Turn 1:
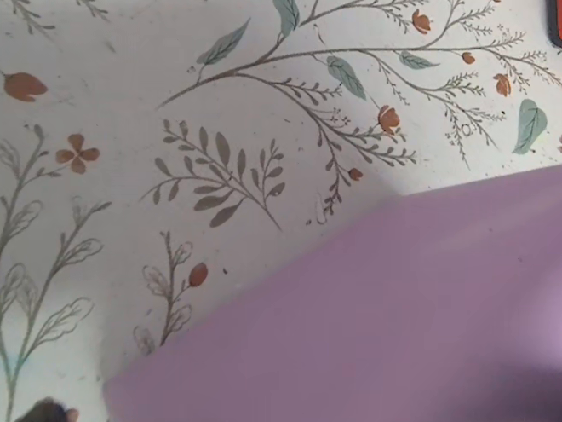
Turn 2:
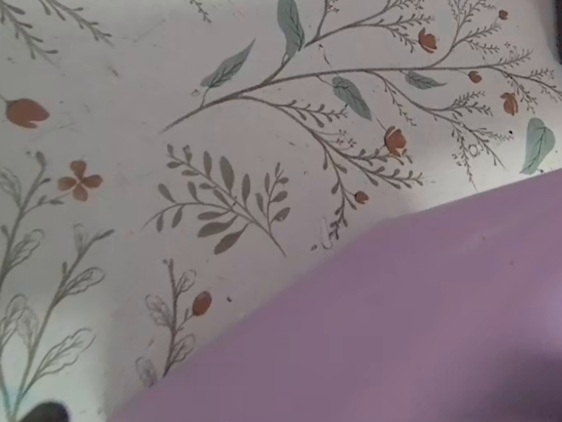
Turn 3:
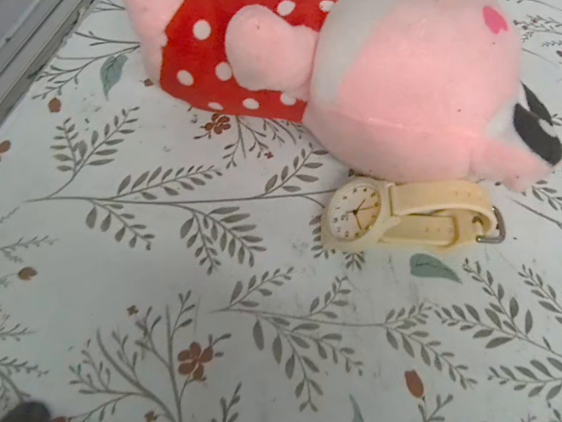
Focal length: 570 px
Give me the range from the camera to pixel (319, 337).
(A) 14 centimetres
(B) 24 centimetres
B
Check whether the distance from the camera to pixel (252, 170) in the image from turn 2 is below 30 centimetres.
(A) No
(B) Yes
B
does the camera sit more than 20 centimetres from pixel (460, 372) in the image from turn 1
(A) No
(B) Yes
A
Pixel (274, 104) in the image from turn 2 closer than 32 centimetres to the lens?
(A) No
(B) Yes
B
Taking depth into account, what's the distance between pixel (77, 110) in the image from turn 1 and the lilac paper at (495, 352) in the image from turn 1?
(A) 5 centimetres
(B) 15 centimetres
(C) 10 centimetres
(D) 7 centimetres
B
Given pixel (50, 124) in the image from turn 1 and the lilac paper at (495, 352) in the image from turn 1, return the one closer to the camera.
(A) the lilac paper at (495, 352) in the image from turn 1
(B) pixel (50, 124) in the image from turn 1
A
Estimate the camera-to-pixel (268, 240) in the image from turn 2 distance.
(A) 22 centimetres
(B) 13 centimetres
A
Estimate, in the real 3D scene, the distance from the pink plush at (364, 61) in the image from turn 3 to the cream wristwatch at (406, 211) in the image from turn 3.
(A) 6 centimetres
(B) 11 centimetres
A
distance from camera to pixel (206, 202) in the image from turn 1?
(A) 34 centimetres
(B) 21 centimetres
B
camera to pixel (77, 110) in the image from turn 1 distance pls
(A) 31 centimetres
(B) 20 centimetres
B
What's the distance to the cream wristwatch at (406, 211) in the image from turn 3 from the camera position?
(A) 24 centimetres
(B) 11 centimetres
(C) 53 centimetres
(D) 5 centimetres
A
